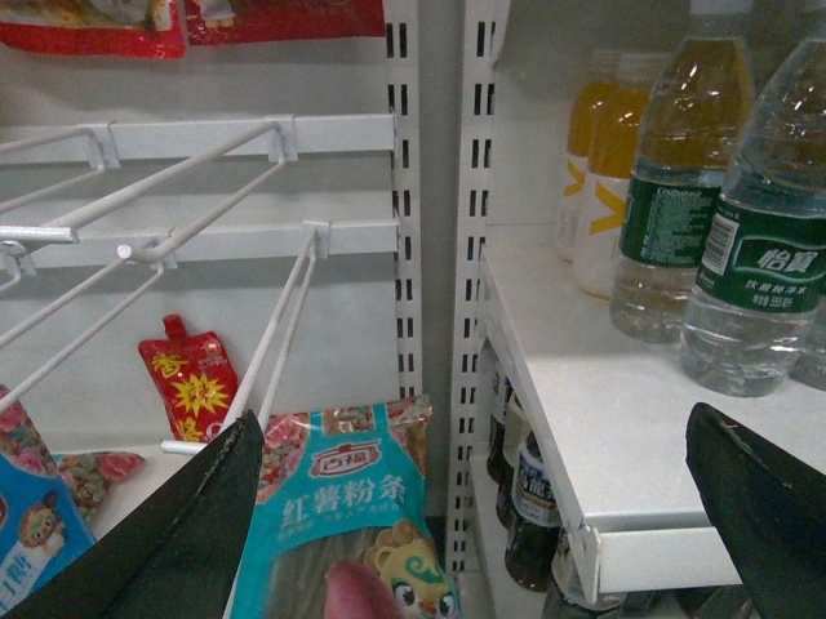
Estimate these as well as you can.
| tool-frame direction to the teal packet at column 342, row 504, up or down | down |
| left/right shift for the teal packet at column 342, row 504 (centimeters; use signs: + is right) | -8.5 |
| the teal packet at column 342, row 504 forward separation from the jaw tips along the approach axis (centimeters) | 25.7 |
